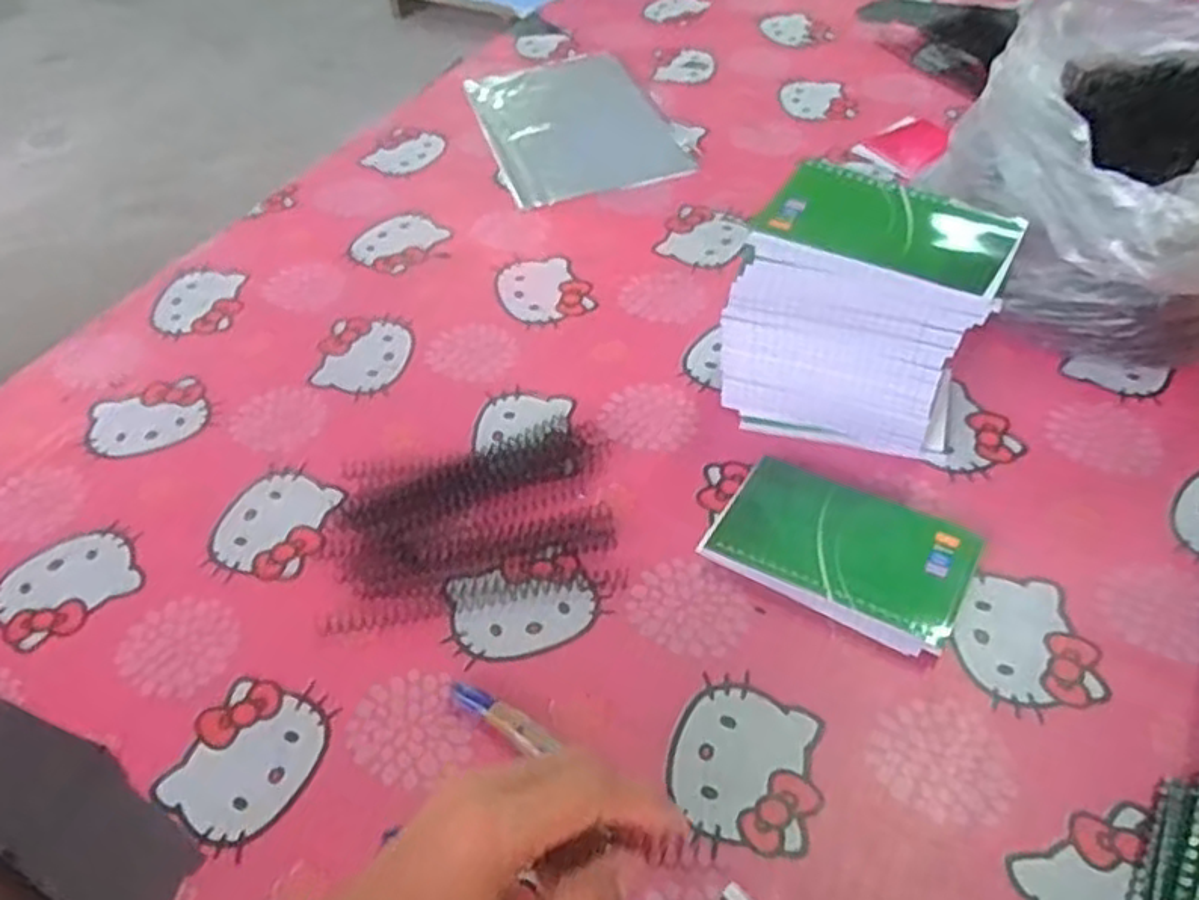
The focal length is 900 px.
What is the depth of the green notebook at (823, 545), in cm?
51.1
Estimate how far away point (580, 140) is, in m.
0.878
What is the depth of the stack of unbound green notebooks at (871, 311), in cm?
54.2
